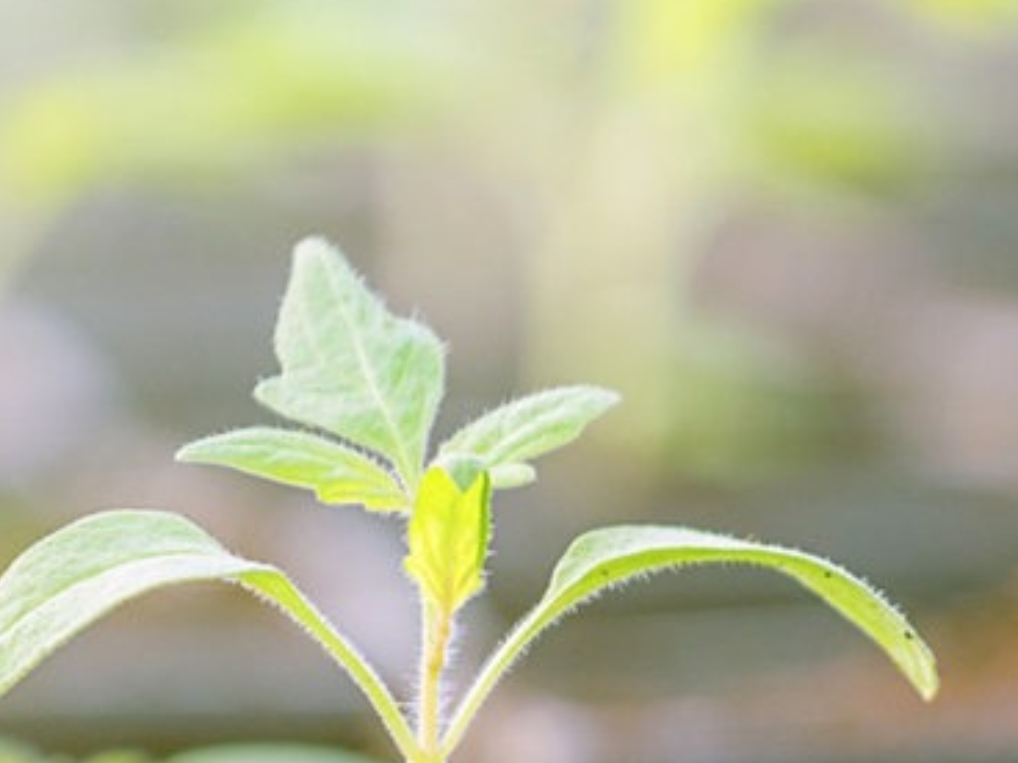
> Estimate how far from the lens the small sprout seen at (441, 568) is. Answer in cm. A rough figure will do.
24 centimetres.
